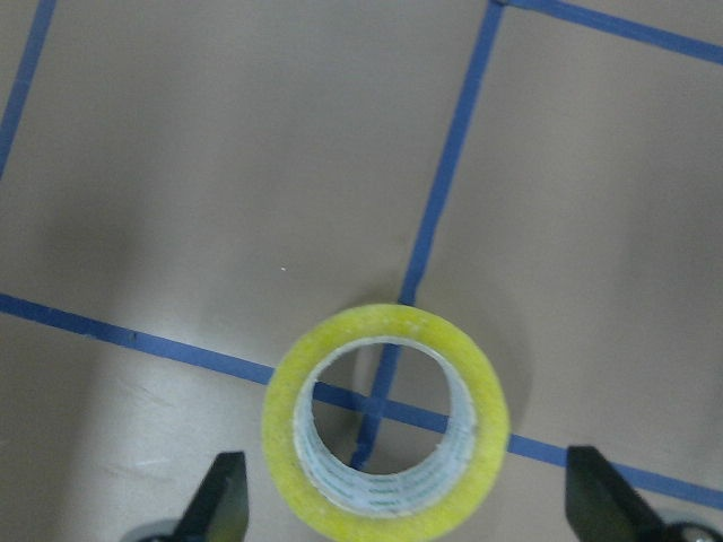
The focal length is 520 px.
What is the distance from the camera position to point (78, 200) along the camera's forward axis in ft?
0.935

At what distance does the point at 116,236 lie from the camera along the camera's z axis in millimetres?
284

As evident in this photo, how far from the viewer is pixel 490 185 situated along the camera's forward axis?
283 millimetres

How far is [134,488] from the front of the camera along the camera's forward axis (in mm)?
280

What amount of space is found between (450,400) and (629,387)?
9.7 cm

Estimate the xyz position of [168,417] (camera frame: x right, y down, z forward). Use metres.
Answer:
(-0.107, 0.081, 0.281)

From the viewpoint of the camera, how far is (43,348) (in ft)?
0.932

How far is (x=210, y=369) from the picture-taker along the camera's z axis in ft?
0.923

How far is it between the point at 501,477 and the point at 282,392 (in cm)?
13.1

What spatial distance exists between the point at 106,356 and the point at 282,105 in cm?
16.6

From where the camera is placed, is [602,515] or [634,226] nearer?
[602,515]

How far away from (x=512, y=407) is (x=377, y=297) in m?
0.093

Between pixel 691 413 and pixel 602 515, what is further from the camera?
pixel 691 413

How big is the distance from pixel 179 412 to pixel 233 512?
167 millimetres

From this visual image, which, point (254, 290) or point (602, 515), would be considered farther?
point (254, 290)

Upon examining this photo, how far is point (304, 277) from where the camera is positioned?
0.282m

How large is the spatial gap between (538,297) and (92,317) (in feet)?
0.794

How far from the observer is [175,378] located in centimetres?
28.2

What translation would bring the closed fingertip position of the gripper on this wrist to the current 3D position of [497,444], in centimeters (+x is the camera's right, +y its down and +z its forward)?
(4.8, 2.1, 8.0)

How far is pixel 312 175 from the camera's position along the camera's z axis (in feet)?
0.930

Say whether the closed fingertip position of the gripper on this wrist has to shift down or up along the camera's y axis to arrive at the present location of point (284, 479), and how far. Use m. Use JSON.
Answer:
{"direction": "down", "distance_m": 0.033}

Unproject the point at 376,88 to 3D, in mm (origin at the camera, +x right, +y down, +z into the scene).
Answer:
(5, -98, 285)

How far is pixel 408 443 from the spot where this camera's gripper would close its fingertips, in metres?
0.125

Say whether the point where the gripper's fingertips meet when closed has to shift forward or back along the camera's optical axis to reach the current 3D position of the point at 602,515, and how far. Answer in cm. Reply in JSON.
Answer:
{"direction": "back", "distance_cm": 3.7}

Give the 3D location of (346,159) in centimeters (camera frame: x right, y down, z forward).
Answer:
(-1.2, -5.9, 28.4)
